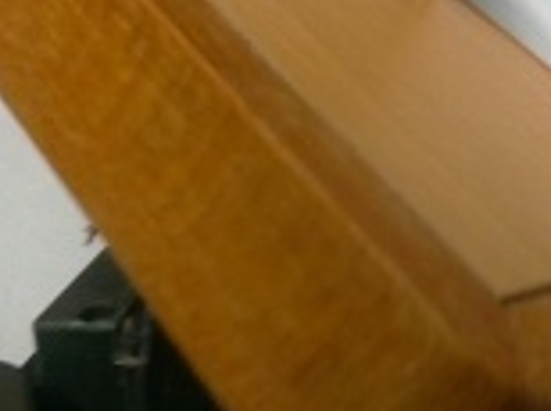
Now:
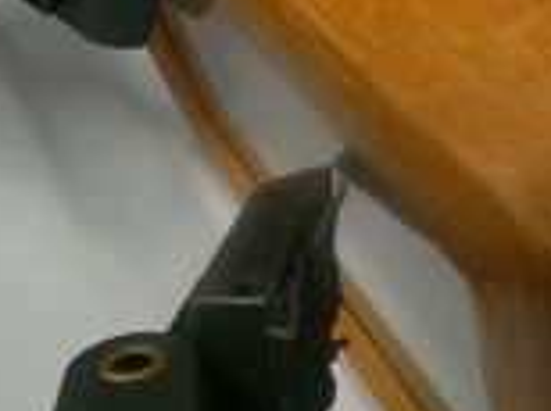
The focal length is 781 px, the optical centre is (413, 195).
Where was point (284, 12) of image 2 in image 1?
moved
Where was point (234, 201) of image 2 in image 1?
hidden
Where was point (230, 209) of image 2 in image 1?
hidden
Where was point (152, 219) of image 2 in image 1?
hidden
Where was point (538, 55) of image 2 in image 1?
moved
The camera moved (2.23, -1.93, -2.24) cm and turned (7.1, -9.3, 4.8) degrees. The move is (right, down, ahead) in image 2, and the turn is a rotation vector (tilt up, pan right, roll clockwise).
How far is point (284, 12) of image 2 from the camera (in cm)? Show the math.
Match in image 1: it moved, so can't triangulate
Estimated depth ~ 7.2 cm
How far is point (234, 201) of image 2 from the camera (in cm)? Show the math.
Match in image 1: hidden, so can't triangulate
Estimated depth ~ 22.0 cm
